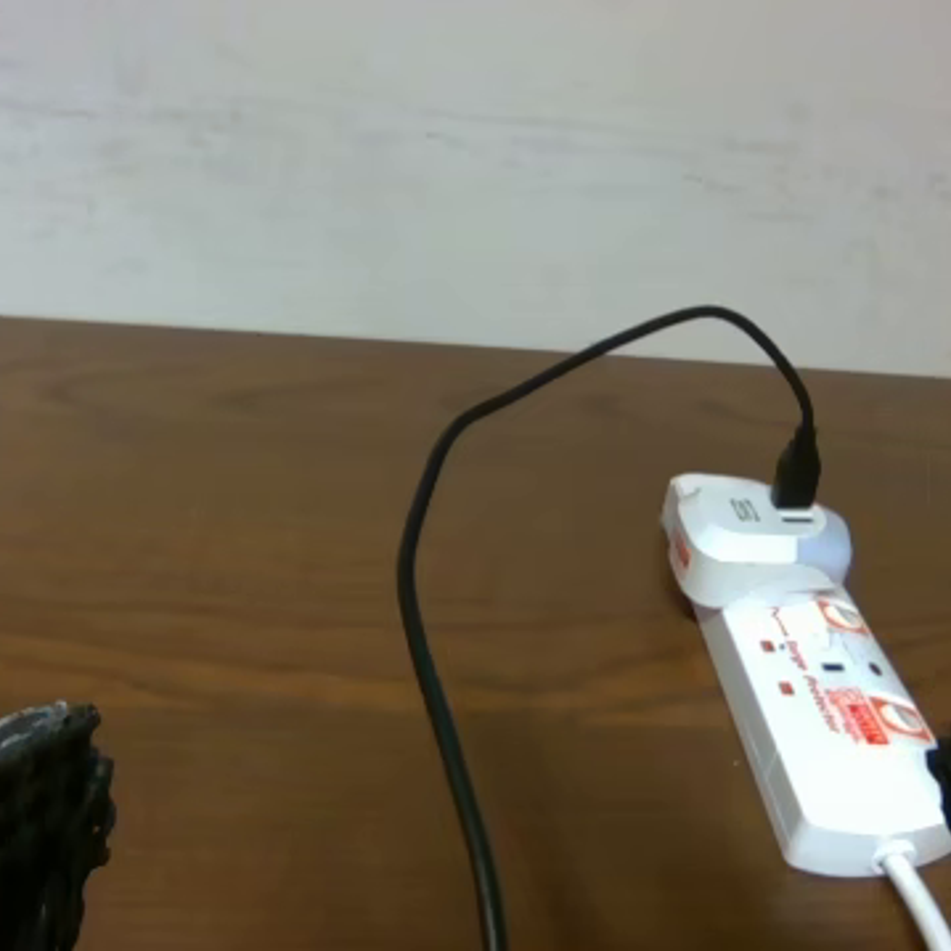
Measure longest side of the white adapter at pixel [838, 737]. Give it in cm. 16.3 centimetres
